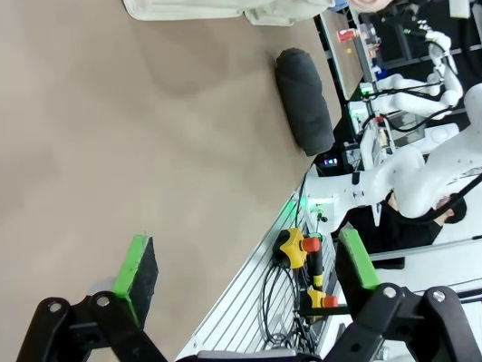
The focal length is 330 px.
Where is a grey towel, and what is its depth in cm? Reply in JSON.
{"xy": [305, 100], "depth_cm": 60.8}
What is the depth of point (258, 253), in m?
0.732
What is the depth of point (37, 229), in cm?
19.3
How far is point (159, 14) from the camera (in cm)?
34.6
